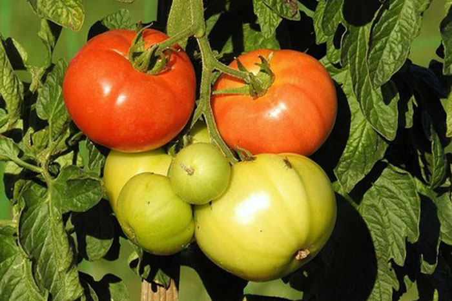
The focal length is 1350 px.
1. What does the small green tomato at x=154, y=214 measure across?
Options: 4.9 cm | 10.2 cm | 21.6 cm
4.9 cm
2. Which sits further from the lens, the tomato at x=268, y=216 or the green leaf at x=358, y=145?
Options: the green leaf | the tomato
the green leaf
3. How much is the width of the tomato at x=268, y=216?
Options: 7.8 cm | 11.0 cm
7.8 cm
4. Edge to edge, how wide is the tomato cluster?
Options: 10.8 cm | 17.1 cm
17.1 cm
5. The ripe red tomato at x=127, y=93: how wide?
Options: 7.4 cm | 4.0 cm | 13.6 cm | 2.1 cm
7.4 cm
